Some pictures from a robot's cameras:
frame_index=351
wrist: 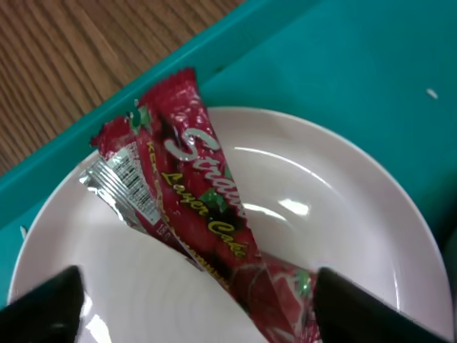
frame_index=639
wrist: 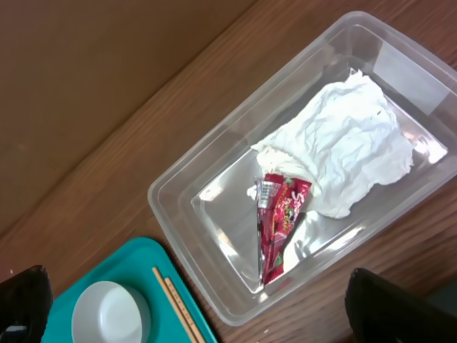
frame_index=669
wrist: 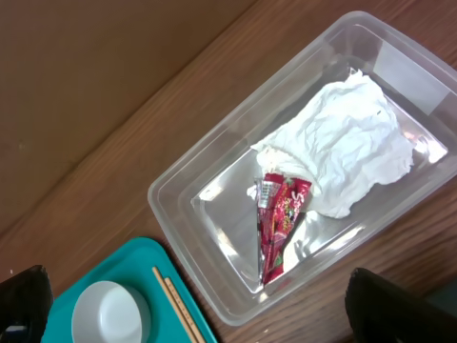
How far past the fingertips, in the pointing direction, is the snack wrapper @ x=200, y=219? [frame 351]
13 mm more.
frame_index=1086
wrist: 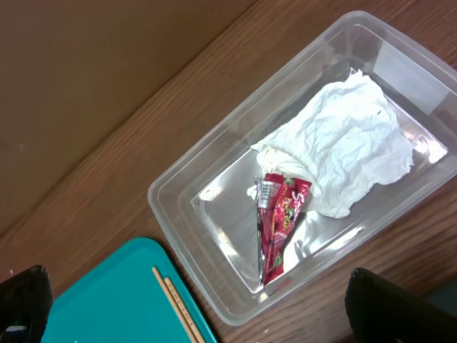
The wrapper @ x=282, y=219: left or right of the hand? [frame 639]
Hmm, right.
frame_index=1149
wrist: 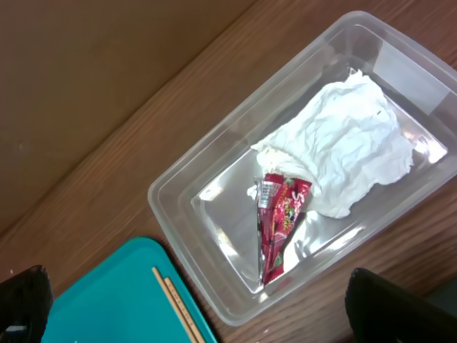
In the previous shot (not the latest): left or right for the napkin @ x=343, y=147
I'd say right.
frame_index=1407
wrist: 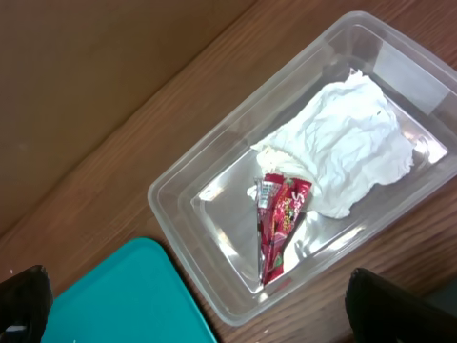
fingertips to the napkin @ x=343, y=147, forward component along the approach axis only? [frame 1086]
Approx. 278 mm.
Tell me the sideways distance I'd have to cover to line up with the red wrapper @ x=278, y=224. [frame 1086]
Around 93 mm right.
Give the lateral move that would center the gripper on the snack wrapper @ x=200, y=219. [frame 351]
It's 1 mm right.
